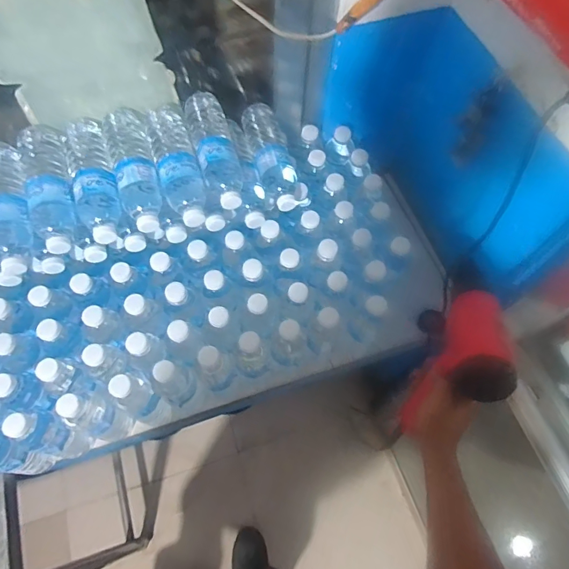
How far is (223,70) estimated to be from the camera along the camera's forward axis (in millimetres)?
902

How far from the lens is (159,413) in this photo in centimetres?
75.9

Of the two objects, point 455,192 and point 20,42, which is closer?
point 20,42

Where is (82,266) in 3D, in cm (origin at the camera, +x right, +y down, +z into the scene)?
(-32.7, -2.9, 69.5)

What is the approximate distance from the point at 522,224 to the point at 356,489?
1101 mm

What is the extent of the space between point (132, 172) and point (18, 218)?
0.176 metres

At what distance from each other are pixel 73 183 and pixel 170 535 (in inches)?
49.13

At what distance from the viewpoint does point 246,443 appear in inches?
60.28

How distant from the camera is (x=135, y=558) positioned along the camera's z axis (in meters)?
1.350

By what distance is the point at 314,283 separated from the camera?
747 millimetres

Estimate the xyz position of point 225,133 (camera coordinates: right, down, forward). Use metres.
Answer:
(-0.099, -0.253, 0.717)

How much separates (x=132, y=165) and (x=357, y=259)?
396 millimetres

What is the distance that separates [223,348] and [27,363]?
292mm

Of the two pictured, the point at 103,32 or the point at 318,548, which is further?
the point at 318,548

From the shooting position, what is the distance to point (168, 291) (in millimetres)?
659

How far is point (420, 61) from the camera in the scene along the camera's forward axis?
776 mm

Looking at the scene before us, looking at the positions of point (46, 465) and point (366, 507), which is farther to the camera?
point (366, 507)

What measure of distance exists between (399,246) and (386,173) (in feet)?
0.896

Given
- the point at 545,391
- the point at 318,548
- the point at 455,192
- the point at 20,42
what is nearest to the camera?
the point at 20,42

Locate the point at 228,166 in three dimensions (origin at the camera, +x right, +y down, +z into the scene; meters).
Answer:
(-0.088, -0.184, 0.669)

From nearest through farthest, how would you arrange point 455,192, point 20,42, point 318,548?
1. point 20,42
2. point 455,192
3. point 318,548

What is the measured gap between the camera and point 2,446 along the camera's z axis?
0.610 meters

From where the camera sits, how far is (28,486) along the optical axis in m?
1.446
